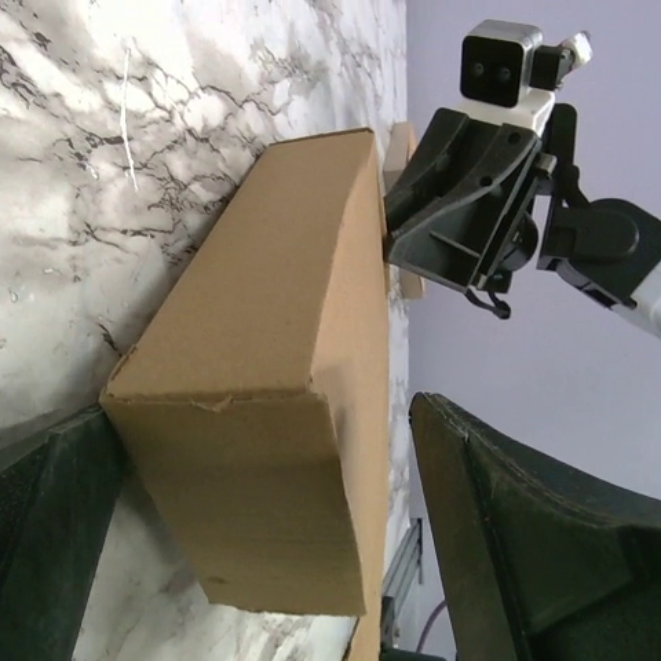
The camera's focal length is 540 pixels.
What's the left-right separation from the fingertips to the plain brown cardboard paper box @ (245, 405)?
0.4 cm left.
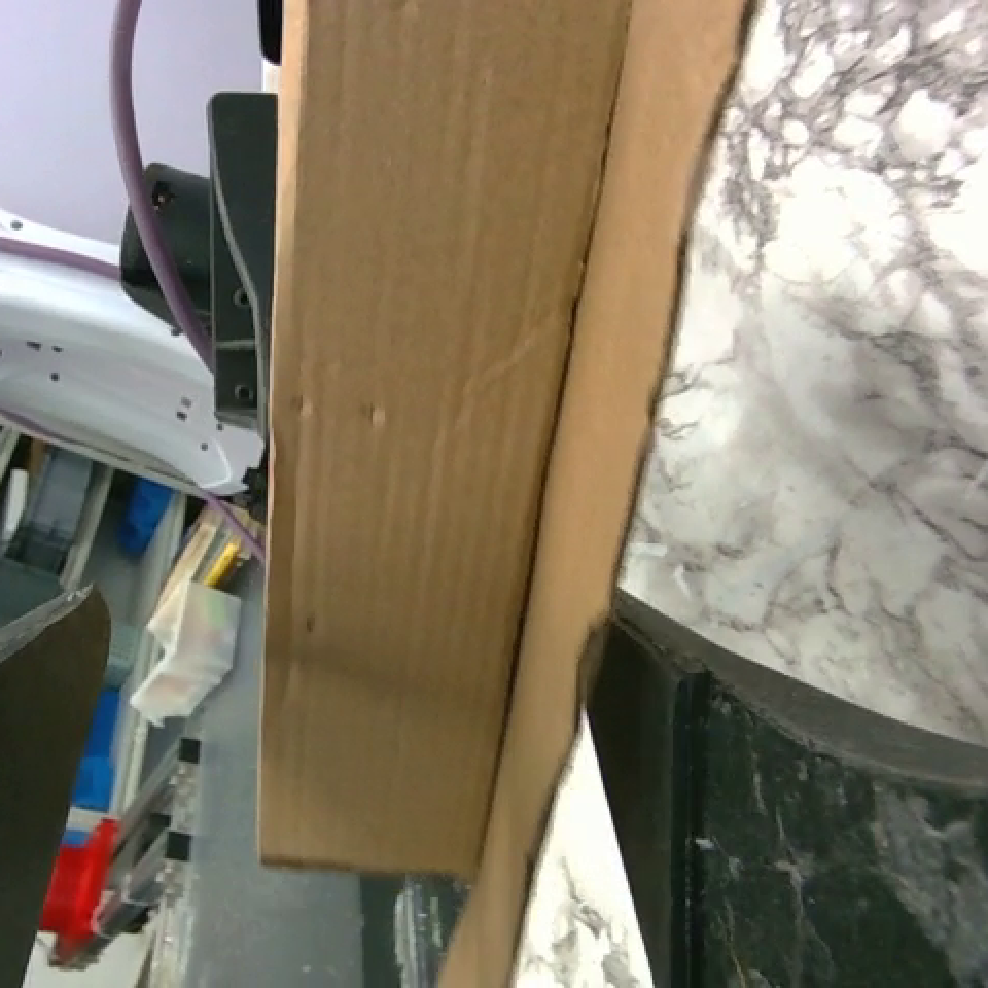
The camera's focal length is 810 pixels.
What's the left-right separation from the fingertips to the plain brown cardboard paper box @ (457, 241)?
1.9 cm right.
